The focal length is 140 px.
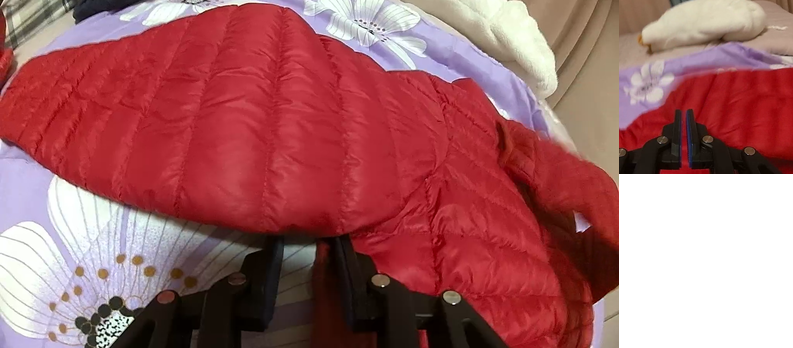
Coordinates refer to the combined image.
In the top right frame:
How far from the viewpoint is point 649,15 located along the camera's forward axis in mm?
1088

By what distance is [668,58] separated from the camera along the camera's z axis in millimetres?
538

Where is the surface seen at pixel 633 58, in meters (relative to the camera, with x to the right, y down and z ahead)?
(-0.404, -0.155, 0.662)

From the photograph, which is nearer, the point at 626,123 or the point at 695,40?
the point at 626,123

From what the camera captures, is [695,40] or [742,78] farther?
[695,40]

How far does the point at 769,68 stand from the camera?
400 mm

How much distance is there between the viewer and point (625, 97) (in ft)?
1.614

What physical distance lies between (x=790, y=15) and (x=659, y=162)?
34.82 inches

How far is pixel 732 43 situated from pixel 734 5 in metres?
0.172

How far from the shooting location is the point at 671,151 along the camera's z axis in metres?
0.071

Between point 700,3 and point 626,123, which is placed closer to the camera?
point 626,123

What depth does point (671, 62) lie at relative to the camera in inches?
20.32

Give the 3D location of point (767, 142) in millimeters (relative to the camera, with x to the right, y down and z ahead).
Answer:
(110, 97, 205)

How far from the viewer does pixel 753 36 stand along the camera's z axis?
0.479 m

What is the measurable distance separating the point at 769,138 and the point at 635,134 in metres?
0.294

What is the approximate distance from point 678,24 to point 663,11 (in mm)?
758

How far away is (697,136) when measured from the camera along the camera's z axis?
8.3cm

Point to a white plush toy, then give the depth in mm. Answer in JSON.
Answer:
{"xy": [705, 24], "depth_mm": 485}
